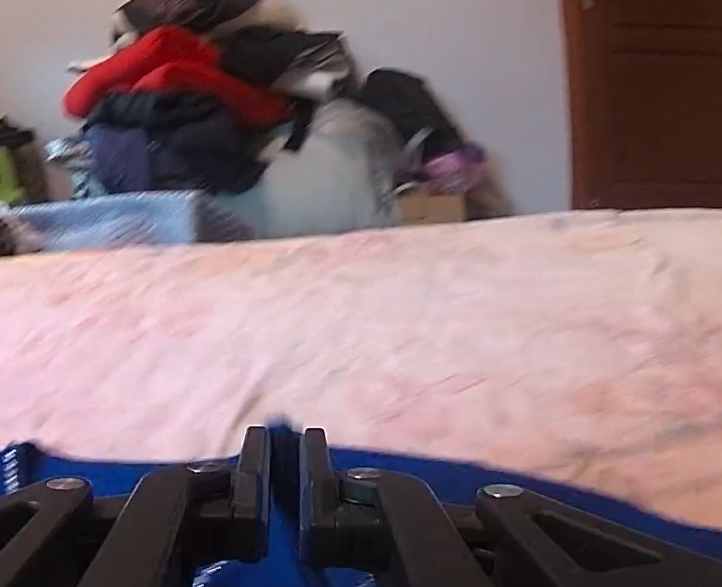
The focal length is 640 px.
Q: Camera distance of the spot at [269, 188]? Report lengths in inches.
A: 71.2 inches.
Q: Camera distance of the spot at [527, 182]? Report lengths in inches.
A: 87.7 inches.
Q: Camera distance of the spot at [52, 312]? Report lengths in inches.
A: 22.0 inches.
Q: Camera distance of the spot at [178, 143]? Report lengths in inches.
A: 64.1 inches.
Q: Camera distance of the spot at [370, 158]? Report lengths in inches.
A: 73.0 inches.
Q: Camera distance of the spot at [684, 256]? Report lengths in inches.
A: 20.5 inches.
